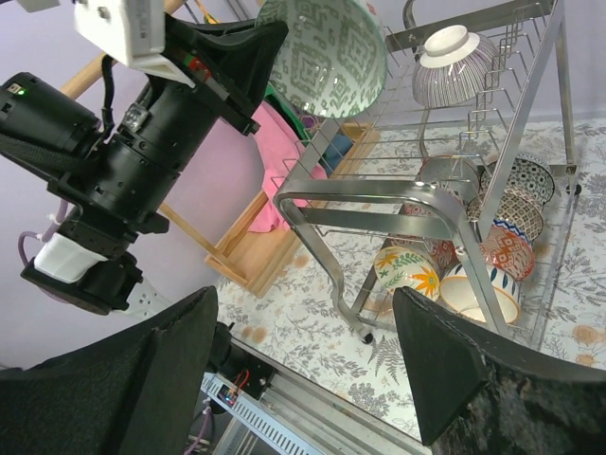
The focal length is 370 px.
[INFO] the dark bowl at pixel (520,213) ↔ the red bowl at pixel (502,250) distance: 0.076 m
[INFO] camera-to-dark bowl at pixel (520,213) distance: 0.561 m
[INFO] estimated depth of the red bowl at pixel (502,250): 0.532 m
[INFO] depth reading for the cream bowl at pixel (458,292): 0.554 m
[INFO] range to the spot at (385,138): 1.062 m
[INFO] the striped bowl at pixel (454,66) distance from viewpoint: 0.431 m
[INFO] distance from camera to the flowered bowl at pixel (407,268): 0.667 m
